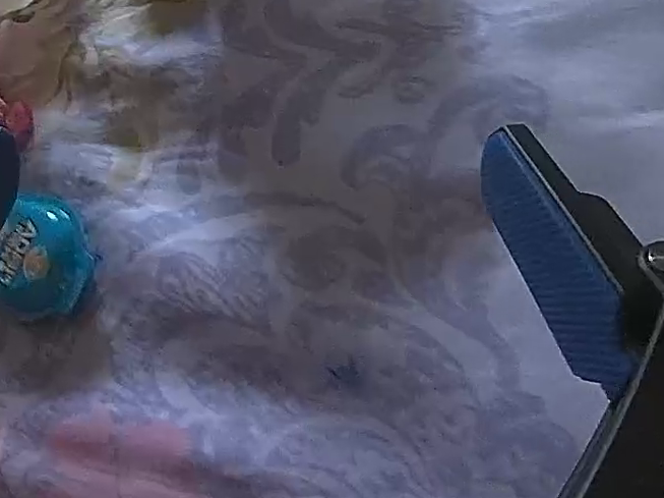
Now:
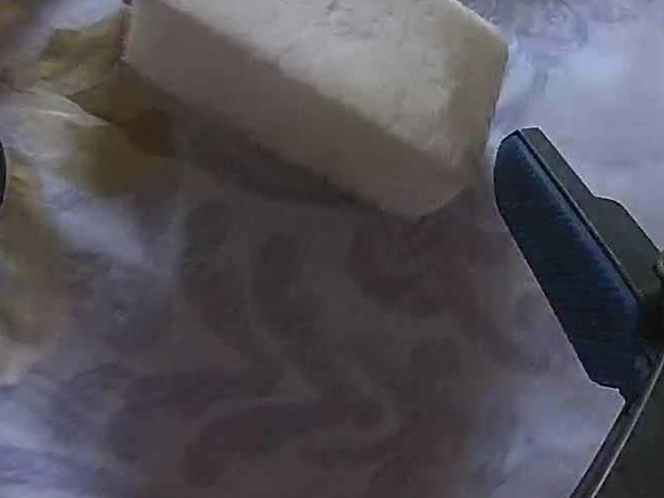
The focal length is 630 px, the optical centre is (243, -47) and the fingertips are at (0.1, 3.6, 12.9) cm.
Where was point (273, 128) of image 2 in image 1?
out of view
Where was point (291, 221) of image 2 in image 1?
out of view
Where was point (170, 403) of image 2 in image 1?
[247, 124]
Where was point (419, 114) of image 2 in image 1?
out of view
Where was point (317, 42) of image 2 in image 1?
out of view
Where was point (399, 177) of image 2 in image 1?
out of view
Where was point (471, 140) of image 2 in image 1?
out of view
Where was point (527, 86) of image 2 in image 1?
out of view
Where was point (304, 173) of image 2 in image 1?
out of view
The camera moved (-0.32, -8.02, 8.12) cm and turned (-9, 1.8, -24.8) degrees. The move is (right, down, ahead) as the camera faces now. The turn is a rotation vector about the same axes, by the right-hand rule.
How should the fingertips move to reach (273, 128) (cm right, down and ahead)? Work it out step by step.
In image 1: out of view, so can't triangulate
Depth by eye ≈ 12.9 cm
Right of the camera = (x - centre x) · depth / focal length = (273 - 243) · 12.9 / 630 = 0.6 cm
Down from the camera = (y - centre y) · depth / focal length = (128 - (-47)) · 12.9 / 630 = 3.6 cm
From the fingertips = (right, down, depth) - fingertips = (0.6, 3.6, 12.9) - (0.1, 3.6, 12.9) = (0.5, 0.0, 0.0) cm
Is that point where the fingertips would close? yes
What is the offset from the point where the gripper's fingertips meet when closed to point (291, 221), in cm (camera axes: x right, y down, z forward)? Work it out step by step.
In image 1: out of view, so can't triangulate
Depth by eye ≈ 13.4 cm
Right of the camera ≈ 1.1 cm
Down from the camera ≈ 6.1 cm
From the fingertips = (right, down, depth) - fingertips = (1.1, 6.1, 13.4) - (0.1, 3.6, 12.9) = (1.0, 2.5, 0.5) cm
Is that point where the fingertips would close? no
